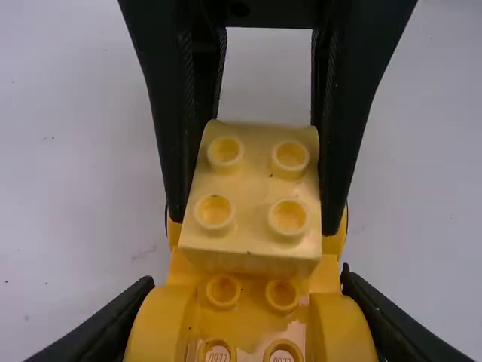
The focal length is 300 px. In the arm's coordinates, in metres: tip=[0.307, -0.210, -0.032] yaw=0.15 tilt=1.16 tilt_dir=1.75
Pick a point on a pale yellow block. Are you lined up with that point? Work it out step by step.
Pale yellow block: pixel (257, 185)
Spot straight below the gripper: (248, 290)
Gap right in the image ≈ 0.004 m
Gap up in the image ≈ 0.015 m
Image right, in the arm's axes = (cos(yaw), sin(yaw)) = (cos(0.15), sin(0.15)) = (0.989, 0.149)
Image up, in the arm's axes = (-sin(yaw), cos(yaw)) = (-0.149, 0.989)
Move = gap right · image right + gap up · image up = 0.004 · (0.989, 0.149) + 0.015 · (-0.149, 0.989) = (0.002, 0.015) m
New position = tip + move = (0.307, -0.210) + (0.002, 0.015) = (0.309, -0.195) m
Distance to move = √(0.002² + 0.015²) = 0.015 m
Lined up (within 0.02 m)? 0.015 < 0.02, so yes
